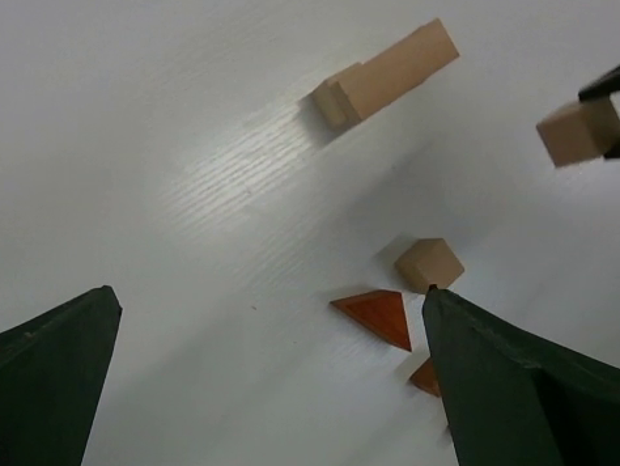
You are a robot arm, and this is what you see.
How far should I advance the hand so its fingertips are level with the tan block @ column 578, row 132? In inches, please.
5.6 inches
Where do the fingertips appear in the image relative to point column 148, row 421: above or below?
Above
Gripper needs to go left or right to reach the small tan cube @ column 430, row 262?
Right
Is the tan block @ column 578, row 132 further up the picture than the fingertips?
Yes
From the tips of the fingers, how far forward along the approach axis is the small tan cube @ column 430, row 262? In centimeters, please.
13.0 centimeters
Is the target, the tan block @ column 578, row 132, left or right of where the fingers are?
Right
